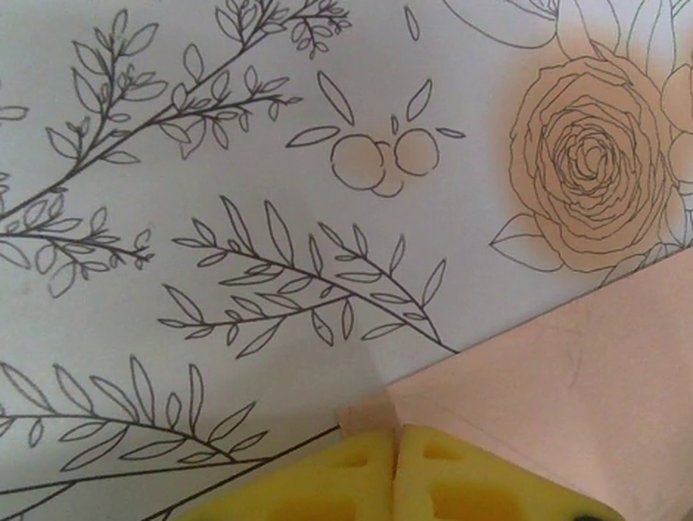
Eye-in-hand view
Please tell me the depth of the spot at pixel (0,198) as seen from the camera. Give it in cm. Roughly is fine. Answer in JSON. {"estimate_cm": 8}
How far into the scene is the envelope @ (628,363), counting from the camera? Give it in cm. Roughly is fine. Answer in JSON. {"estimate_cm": 11}
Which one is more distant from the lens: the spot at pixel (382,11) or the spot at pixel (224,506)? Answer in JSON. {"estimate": "spot at pixel (382,11)"}
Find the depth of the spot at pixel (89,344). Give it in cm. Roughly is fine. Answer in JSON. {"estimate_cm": 8}
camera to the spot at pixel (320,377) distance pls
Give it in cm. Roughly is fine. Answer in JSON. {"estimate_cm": 9}
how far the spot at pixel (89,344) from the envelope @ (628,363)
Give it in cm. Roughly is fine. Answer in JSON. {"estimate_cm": 10}
